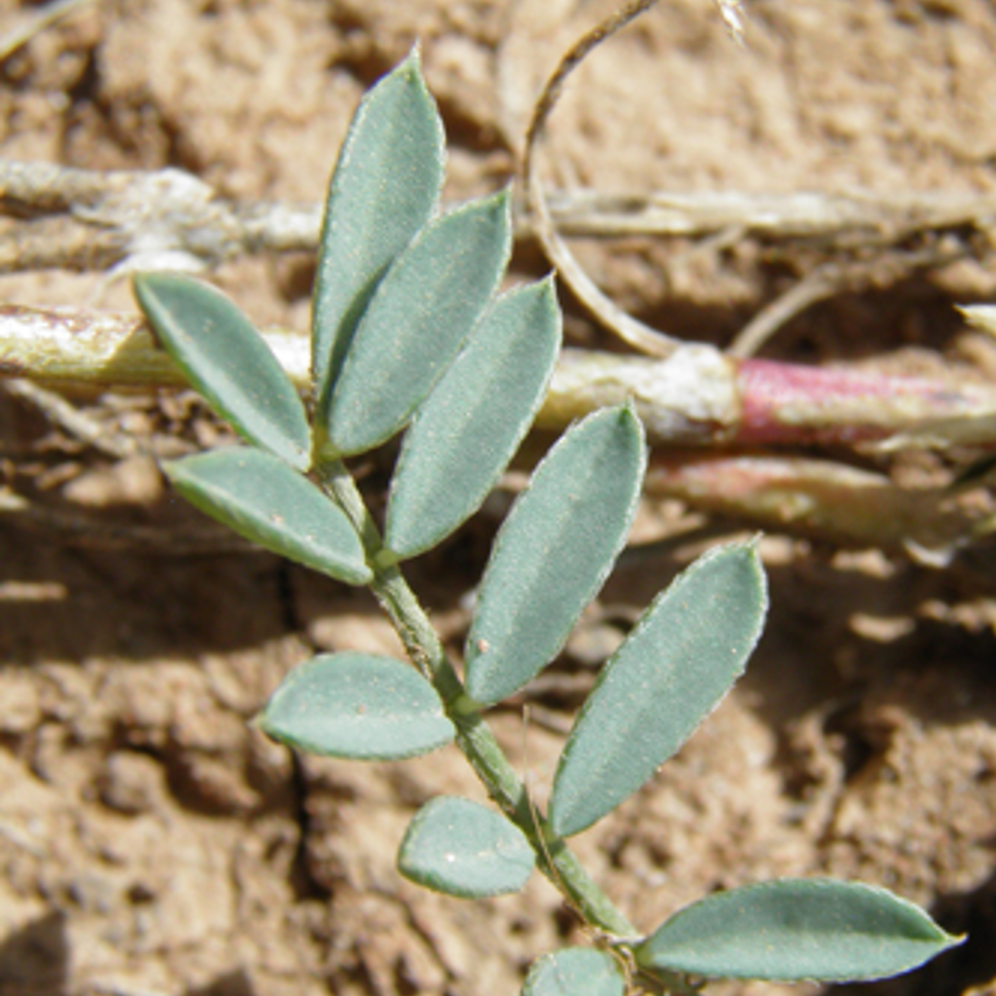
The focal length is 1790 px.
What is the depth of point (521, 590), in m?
0.058
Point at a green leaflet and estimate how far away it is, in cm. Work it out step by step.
Pixel: (375, 204)
Endpoints: (315, 396), (417, 55)
Apparent size = √((417 − 315)² + (396 − 55)²) = 356 px
Actual size ≈ 1.1 cm
Distance = focal length × actual size ÷ apparent size = 1790 × 1.1 ÷ 356 = 5.5 cm
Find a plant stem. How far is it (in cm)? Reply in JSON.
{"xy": [524, 806], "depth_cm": 5.9}
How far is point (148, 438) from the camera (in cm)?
8.0
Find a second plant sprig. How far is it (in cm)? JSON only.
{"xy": [530, 584], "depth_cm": 5.8}
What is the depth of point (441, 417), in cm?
5.8
